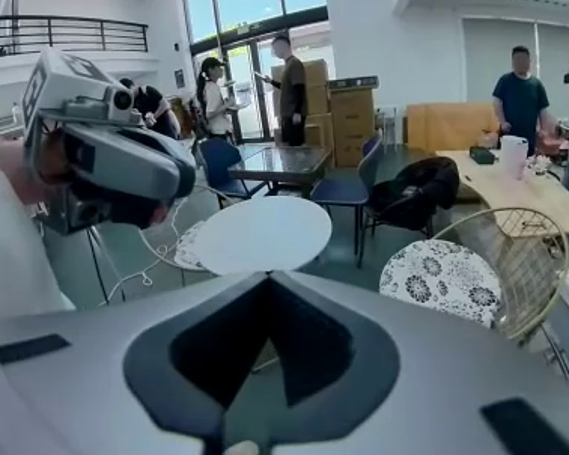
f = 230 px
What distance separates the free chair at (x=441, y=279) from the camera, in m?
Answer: 0.74 metres.
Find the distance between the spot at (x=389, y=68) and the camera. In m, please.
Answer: 3.11 metres.
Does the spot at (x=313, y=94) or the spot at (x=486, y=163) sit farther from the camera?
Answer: The spot at (x=313, y=94).
